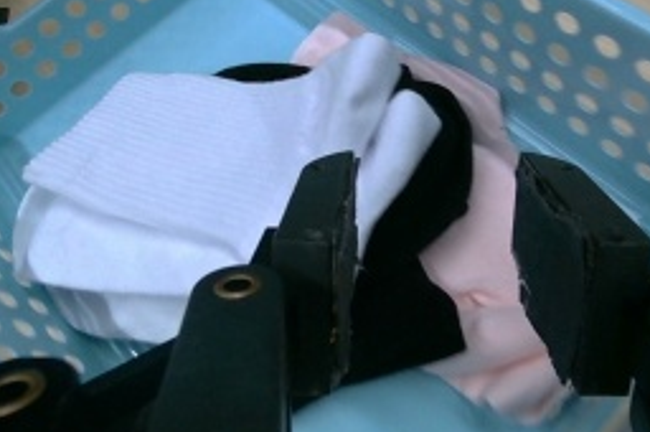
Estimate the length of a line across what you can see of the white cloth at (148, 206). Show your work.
Actual span ≈ 16.2 cm
Opposite edges: (15, 269), (393, 92)
Apparent span = √((393 - 15)² + (269 - 92)²) = 417 px
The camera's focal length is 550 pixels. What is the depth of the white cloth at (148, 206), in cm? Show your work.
Depth = focal length × actual span / apparent span = 550 × 16.2 / 417 = 21.4 cm
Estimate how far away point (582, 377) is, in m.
0.077
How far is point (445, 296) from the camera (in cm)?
18.3
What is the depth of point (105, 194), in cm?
20.9
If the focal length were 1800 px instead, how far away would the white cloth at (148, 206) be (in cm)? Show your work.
Depth = focal length × actual span / apparent span = 1800 × 16.2 / 417 = 69.9 cm
